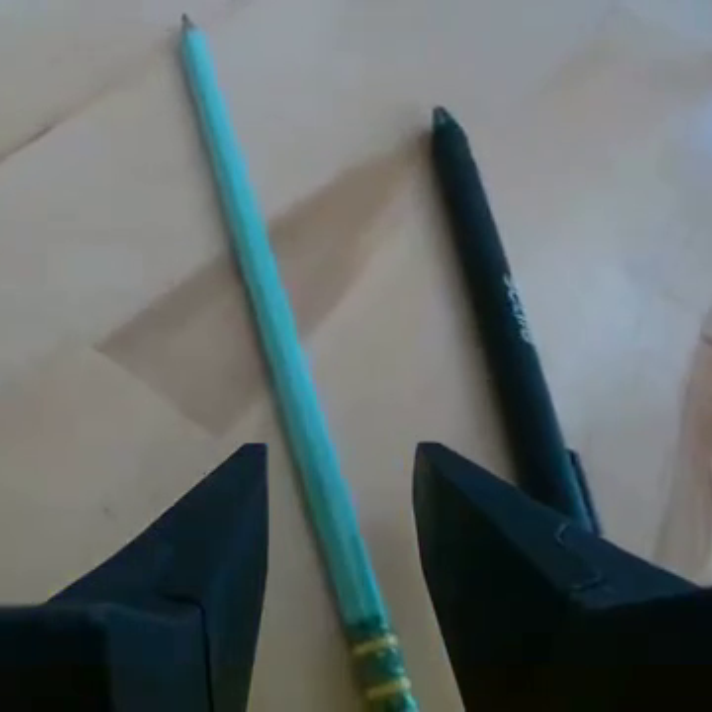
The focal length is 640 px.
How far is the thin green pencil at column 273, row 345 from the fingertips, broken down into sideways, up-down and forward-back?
left 0.012 metres, up 0.014 metres, forward 0.022 metres
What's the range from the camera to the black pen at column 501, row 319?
0.137 metres
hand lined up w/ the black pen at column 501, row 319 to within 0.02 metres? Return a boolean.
false
